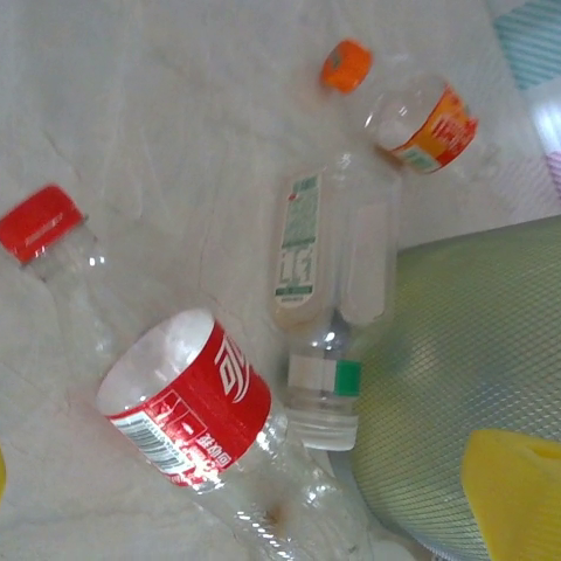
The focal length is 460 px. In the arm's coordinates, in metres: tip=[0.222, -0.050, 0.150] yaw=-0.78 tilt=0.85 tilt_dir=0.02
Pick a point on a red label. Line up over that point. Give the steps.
Red label: pixel (194, 429)
Spot straight below the gripper: (40, 393)
Gap right in the picture ~ 0.042 m
Gap up in the picture ~ -0.012 m
Picture right, in the arm's axes = (cos(yaw), sin(yaw)) = (cos(-0.78), sin(-0.78)) = (0.711, -0.703)
Picture up, in the arm's axes = (-sin(yaw), cos(yaw)) = (0.703, 0.711)
Move = gap right * picture right + gap up * picture up = 0.042 * (0.711, -0.703) + (-0.012) * (0.703, 0.711) = (0.021, -0.038) m
New position = tip + move = (0.222, -0.050) + (0.021, -0.038) = (0.243, -0.088) m
Length of the move = sqrt(0.021**2 + (-0.038)**2) = 0.043 m
Lined up already (within 0.02 m)? 0.043 >= 0.02, so no
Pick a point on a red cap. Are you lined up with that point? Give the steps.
Red cap: pixel (46, 215)
Spot straight below the gripper: (40, 393)
Gap right in the picture ~ -0.013 m
Gap up in the picture ~ 0.067 m
Picture right, in the arm's axes = (cos(yaw), sin(yaw)) = (cos(-0.78), sin(-0.78)) = (0.711, -0.703)
Picture up, in the arm's axes = (-sin(yaw), cos(yaw)) = (0.703, 0.711)
Move = gap right * picture right + gap up * picture up = -0.013 * (0.711, -0.703) + 0.067 * (0.703, 0.711) = (0.038, 0.057) m
New position = tip + move = (0.222, -0.050) + (0.038, 0.057) = (0.260, 0.007) m
Length of the move = sqrt(0.038**2 + 0.057**2) = 0.069 m
Lined up (within 0.02 m)? 0.069 >= 0.02, so no
